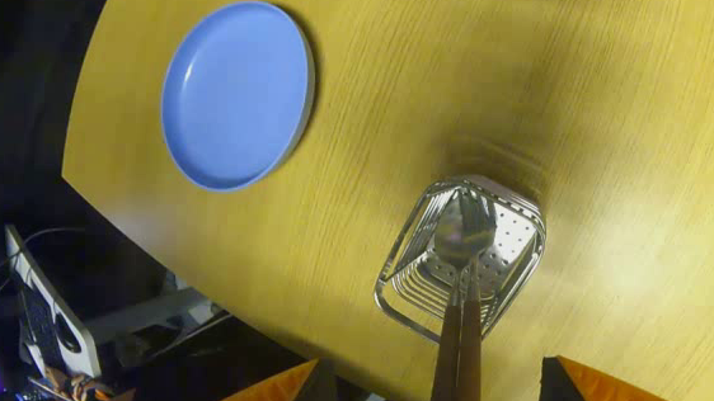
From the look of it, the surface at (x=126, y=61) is 50.5 cm from the camera.
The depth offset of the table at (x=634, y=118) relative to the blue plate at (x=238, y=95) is -15.2 cm.
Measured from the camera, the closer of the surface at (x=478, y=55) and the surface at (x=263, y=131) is the surface at (x=478, y=55).
